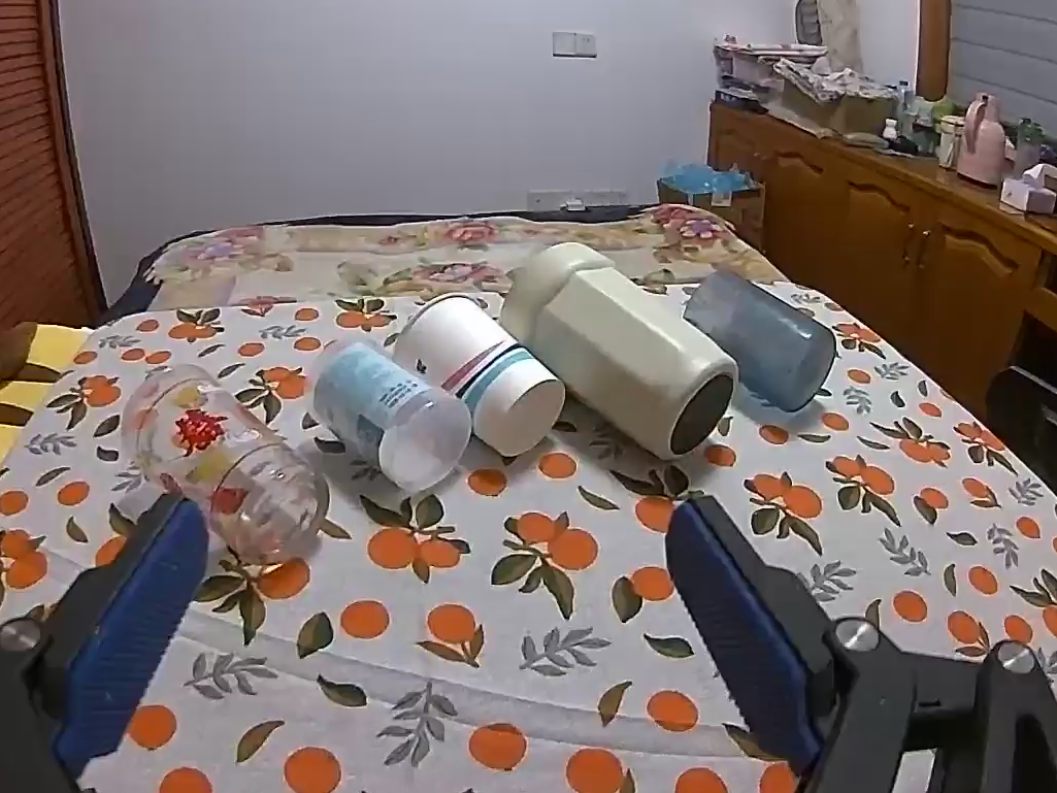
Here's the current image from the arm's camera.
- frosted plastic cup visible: Yes
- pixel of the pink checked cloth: No pink checked cloth visible
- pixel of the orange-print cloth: (446, 635)
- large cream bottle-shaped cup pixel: (616, 357)
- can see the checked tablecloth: No
